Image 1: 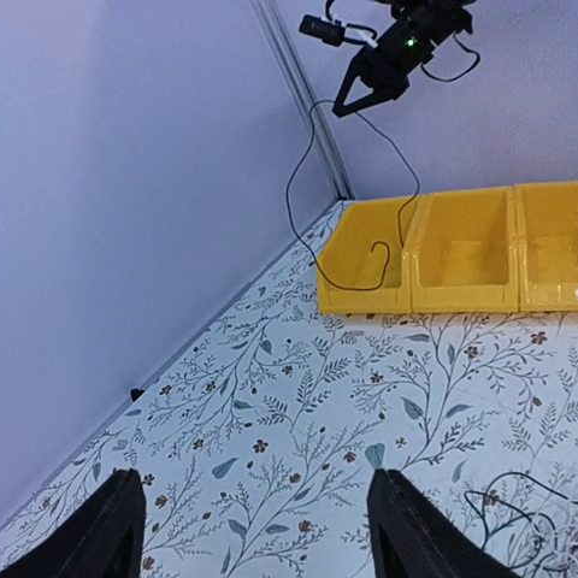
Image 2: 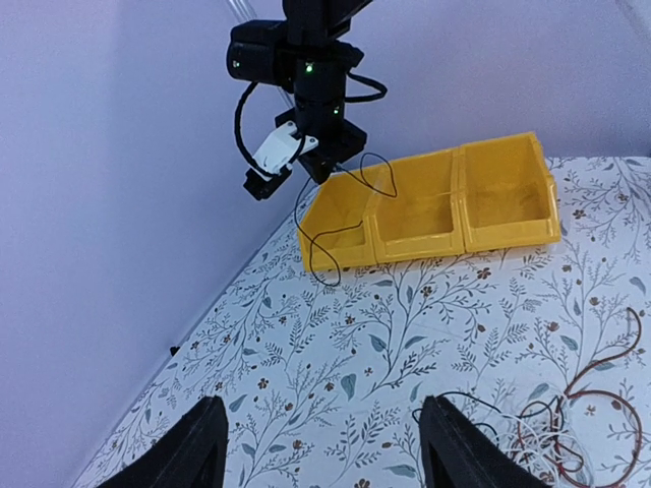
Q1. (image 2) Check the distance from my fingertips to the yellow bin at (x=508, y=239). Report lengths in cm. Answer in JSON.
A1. {"value_cm": 35.4}

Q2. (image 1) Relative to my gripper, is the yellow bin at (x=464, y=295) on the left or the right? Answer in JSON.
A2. {"value": "right"}

